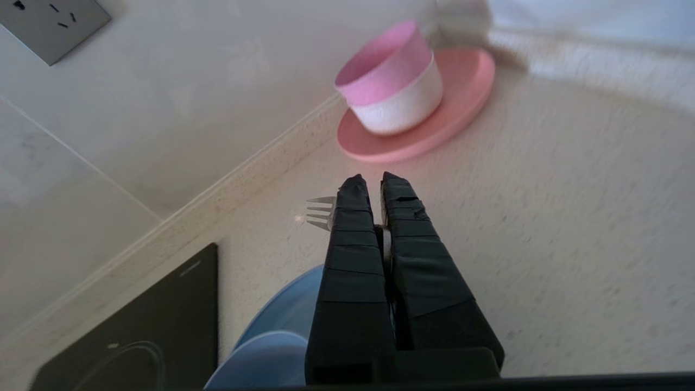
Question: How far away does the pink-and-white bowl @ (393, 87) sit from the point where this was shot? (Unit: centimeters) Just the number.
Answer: 33.3

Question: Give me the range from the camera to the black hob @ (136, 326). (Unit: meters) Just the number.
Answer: 0.427

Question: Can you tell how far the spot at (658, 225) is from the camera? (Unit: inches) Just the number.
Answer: 7.7

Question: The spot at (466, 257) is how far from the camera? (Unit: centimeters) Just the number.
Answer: 24.8

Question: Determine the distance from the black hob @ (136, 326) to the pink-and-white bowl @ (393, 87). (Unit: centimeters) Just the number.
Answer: 40.9

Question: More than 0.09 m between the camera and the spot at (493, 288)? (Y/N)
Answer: Y

